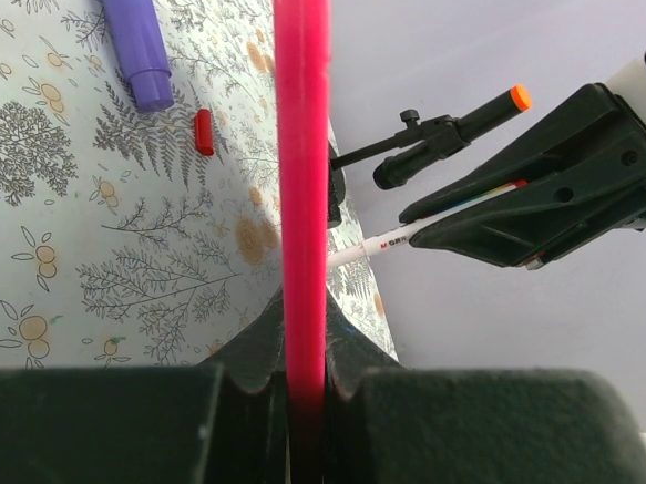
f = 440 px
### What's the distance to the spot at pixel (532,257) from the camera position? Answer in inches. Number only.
10.7

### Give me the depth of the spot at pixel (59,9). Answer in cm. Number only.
25.9

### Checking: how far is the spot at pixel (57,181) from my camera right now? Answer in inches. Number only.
8.8

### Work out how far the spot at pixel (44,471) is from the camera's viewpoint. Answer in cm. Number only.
3.0

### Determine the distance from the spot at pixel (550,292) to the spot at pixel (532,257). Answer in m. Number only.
0.473

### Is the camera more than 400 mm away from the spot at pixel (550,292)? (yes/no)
yes

